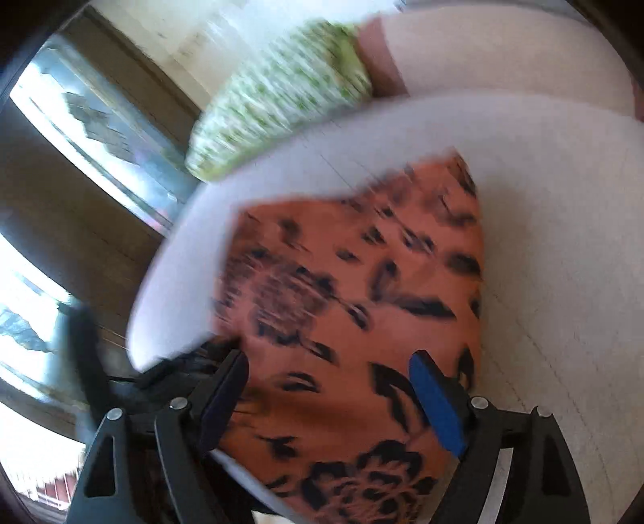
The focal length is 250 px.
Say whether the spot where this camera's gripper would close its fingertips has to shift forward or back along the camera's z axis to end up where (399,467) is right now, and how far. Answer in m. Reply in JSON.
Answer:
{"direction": "back", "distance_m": 0.031}

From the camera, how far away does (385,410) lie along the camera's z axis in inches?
4.71

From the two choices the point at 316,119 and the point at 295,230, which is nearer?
the point at 295,230

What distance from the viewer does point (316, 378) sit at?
0.15m

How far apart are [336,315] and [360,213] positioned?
92 millimetres

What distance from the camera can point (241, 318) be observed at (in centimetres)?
21.0

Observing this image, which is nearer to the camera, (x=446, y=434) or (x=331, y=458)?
(x=446, y=434)

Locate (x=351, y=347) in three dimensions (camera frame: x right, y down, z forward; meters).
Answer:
(0.017, 0.043, 0.150)

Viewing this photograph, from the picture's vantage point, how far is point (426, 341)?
0.426 feet

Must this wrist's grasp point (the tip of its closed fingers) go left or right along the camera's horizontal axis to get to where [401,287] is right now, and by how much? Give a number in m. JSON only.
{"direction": "right", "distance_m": 0.048}

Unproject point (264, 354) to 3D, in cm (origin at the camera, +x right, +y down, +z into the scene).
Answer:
(-4.5, 5.6, 17.8)

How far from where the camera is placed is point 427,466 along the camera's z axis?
0.309 feet

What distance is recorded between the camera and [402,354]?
133 mm

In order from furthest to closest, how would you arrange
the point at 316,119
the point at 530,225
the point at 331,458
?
1. the point at 316,119
2. the point at 530,225
3. the point at 331,458

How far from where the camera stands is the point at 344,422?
0.413 ft

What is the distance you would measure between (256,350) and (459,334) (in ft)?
0.47

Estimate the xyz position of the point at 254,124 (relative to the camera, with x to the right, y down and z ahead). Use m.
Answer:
(-0.162, -0.358, 0.476)

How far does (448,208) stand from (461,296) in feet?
0.23

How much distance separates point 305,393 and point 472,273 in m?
0.13

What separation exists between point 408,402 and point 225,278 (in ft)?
0.69

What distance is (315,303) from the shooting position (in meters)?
0.18

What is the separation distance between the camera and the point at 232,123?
1.572 ft

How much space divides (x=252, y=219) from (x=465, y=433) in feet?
0.88

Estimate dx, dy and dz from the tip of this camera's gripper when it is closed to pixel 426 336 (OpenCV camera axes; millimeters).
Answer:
(57, -4, 2)

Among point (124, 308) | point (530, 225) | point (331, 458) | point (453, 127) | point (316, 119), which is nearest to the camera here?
point (331, 458)

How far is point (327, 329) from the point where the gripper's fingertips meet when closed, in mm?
35

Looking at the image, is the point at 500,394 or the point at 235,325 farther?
the point at 235,325
